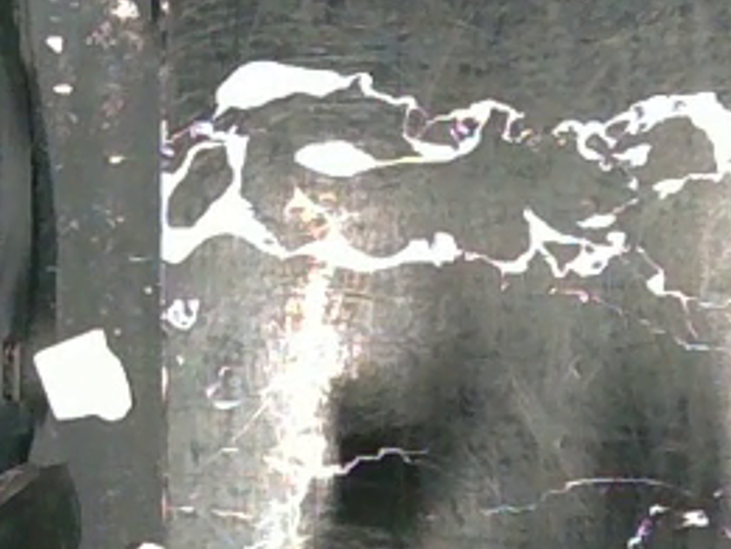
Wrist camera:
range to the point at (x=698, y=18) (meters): 0.226
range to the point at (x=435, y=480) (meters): 0.233
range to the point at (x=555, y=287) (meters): 0.229
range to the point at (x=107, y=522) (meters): 0.251
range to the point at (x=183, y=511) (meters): 0.241
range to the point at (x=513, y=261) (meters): 0.231
